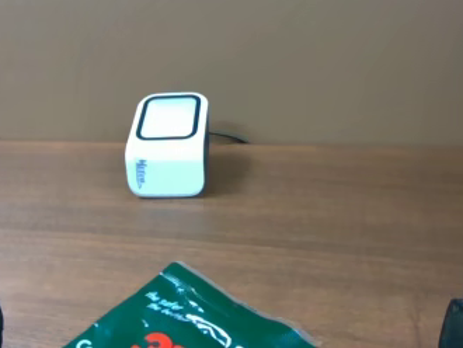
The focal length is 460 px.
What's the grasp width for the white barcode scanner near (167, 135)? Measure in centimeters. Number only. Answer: 9.1
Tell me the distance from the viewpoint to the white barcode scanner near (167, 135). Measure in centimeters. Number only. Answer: 52.2
